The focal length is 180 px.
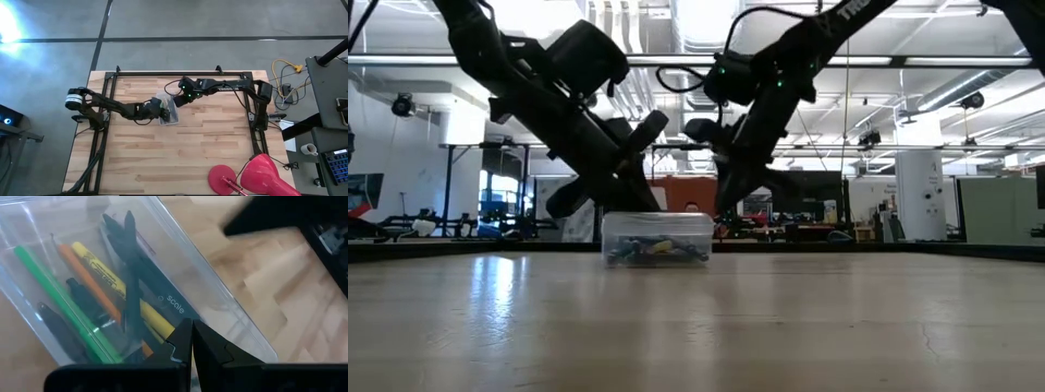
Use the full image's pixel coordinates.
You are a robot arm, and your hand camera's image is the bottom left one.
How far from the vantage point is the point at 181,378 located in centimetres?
3.5

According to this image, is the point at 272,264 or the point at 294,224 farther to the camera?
the point at 272,264

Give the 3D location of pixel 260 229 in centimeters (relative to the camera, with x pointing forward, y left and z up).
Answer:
(14.5, -7.0, 5.5)

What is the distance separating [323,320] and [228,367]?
1.270 ft

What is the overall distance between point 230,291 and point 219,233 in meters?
0.097

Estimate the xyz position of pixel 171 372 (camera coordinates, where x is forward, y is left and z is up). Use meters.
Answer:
(0.035, 0.001, -0.015)

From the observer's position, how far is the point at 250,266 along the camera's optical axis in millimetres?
278

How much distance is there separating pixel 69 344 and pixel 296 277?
0.385 meters

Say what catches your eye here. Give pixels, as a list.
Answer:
- lid [179, 277]

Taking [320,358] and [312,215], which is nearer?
[312,215]

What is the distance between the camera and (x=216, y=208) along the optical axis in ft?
0.963

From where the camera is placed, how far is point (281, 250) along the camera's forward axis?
353 mm

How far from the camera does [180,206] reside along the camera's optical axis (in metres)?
0.251

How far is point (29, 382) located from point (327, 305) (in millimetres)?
483

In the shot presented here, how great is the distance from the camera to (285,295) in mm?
296

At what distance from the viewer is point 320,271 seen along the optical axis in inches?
16.44

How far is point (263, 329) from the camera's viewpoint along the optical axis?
240 mm
